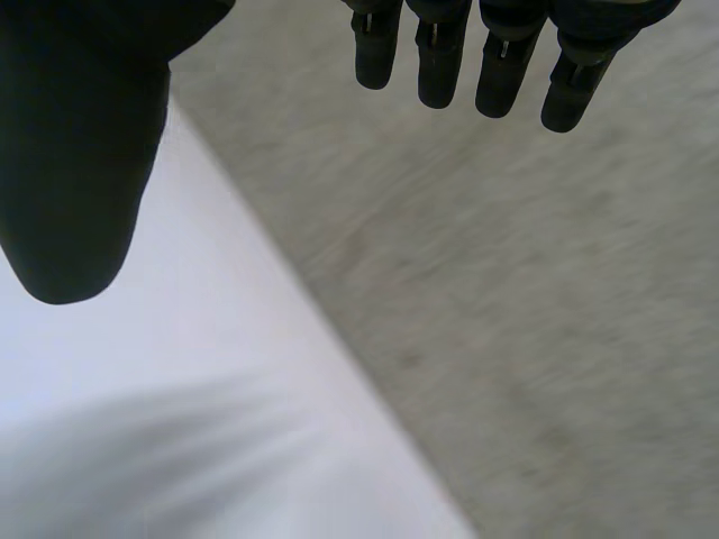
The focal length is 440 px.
How far away does pixel (364, 367) sit from the point where this was shot, in millimeters?
=> Approximately 646 mm
Guess how far pixel (285, 310) is from the lens. (in millimeters)
=> Approximately 573 mm
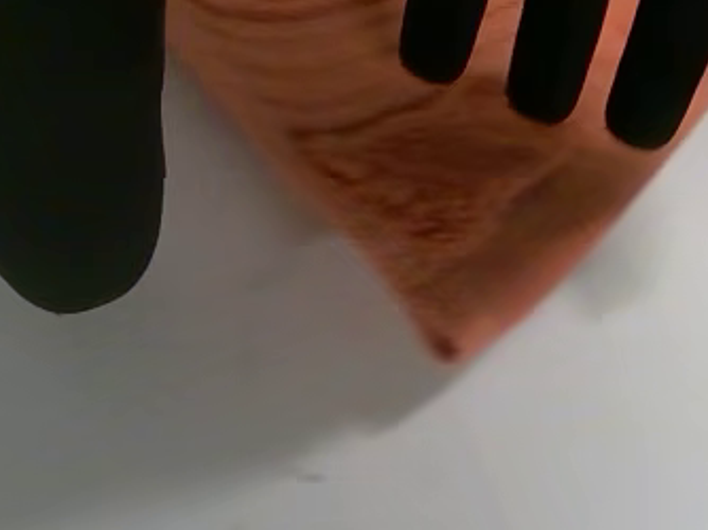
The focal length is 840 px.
How far away does pixel (687, 526) sit from the point where this was shot, in millimeters?
=> Approximately 173 mm
Guess how far pixel (54, 446) is from the lens. (in millimeters)
=> Approximately 112 mm
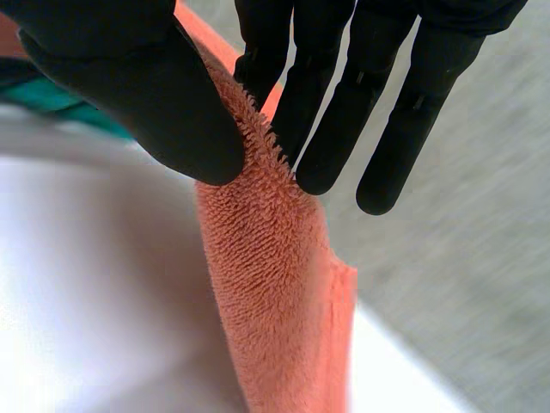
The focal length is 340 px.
How far away does pixel (458, 360) sit from the point where this was shot, in millimeters?
=> Approximately 535 mm
Guess how far pixel (473, 112) is from the lens. (in millimeters)
=> Approximately 534 mm
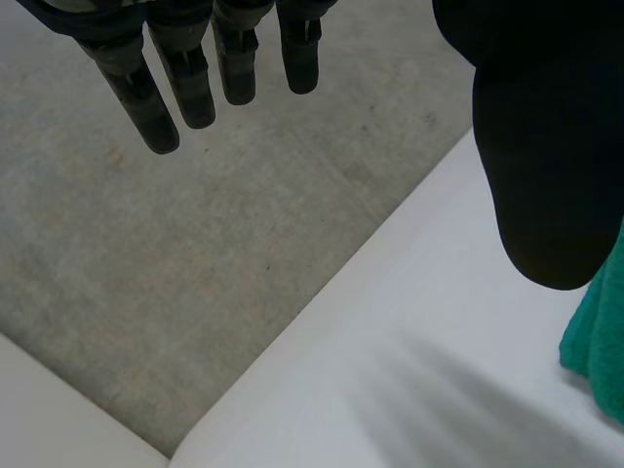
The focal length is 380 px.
How far away does pixel (274, 19) sit from the point where this was shot, in millimeters?
=> Approximately 661 mm
Guess how far pixel (215, 410) is from the lens. (in millimeters)
=> Approximately 647 mm
